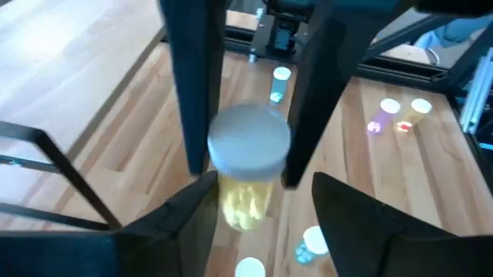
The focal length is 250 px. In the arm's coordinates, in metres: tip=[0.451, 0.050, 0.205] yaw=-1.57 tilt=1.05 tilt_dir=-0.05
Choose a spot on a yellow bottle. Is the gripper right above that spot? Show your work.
Yellow bottle: pixel (249, 139)
Where the gripper would land: (271, 184)
Gap right in the picture ≈ -0.012 m
Gap up in the picture ≈ -0.004 m
Picture right, in the arm's axes = (cos(yaw), sin(yaw)) = (cos(-1.57), sin(-1.57)) = (0.001, -1.000)
Picture up, in the arm's axes = (-sin(yaw), cos(yaw)) = (1.000, 0.001)
Move = gap right × picture right + gap up × picture up = -0.012 × (0.001, -1.000) + (-0.004) × (1.000, 0.001) = (-0.004, 0.012) m
Goal = tip + move = (0.451, 0.050) + (-0.004, 0.012) = (0.447, 0.062) m
Length of the move = √((-0.004)² + 0.012²) = 0.013 m
Lined up (within 0.02 m)? 0.013 < 0.02, so yes
